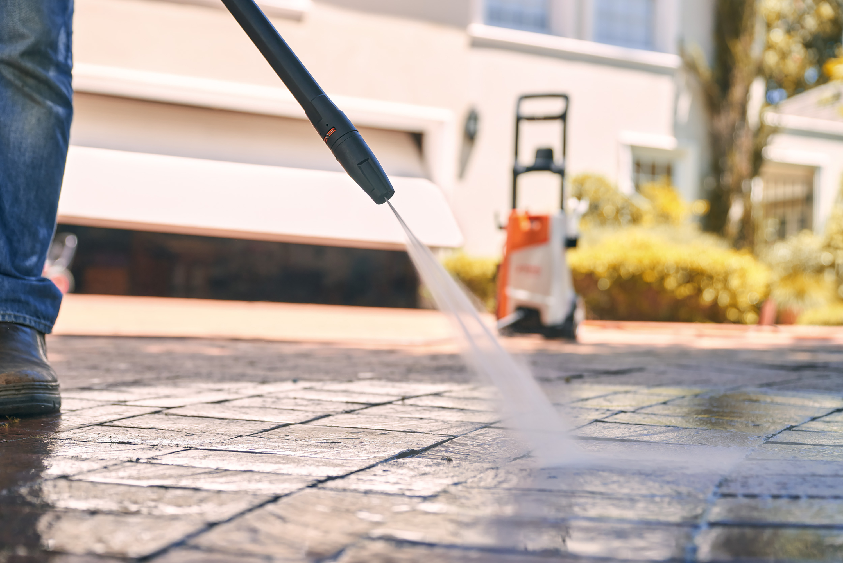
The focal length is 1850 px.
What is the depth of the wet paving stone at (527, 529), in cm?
189.1
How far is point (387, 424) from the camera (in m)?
3.526
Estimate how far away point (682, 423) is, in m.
3.636
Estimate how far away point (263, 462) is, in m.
2.626
